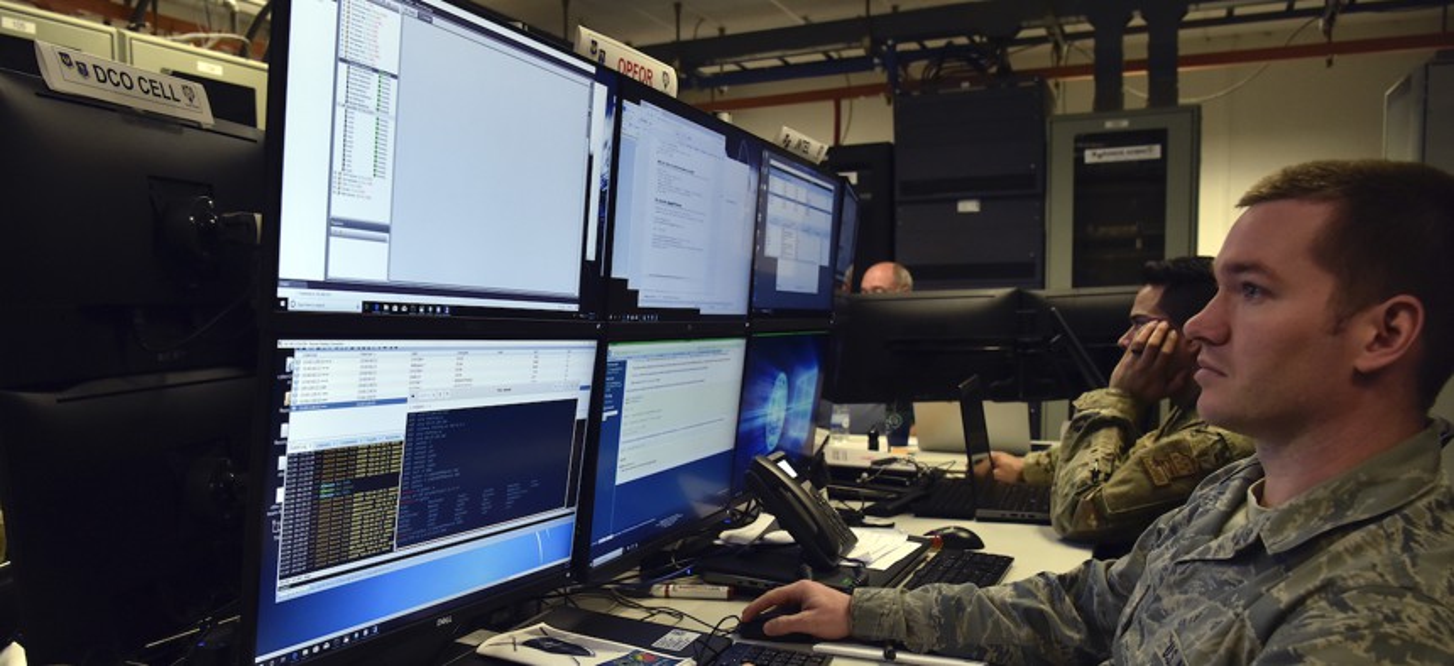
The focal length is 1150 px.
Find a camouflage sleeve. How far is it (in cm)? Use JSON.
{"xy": [1143, 482], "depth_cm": 192.6}
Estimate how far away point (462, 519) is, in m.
1.317
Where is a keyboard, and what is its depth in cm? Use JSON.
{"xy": [961, 568], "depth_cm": 180.7}
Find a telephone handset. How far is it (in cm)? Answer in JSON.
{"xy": [800, 511], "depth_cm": 175.3}
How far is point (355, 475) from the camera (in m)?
1.185
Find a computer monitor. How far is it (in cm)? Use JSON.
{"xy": [660, 447], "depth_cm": 167.5}
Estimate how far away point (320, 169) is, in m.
1.125
